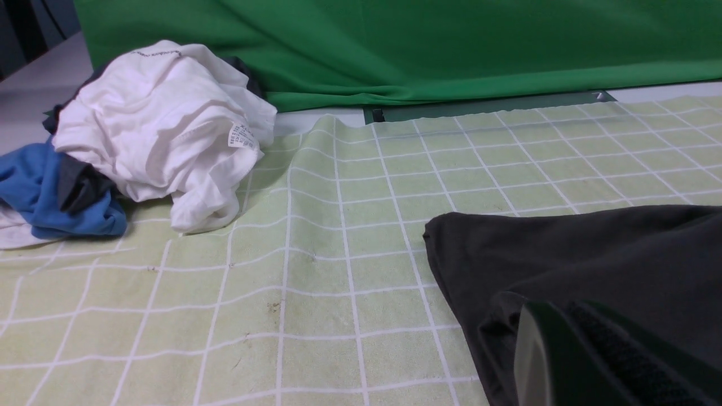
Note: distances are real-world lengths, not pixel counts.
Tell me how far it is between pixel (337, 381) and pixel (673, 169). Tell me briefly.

roughly 37.8 cm

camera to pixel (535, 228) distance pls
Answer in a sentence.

I'd estimate 39.3 cm.

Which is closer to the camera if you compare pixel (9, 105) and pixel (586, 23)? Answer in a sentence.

That would be pixel (586, 23).

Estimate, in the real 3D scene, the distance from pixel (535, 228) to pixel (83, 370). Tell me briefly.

Approximately 32.4 cm.

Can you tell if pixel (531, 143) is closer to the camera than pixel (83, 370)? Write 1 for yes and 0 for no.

0

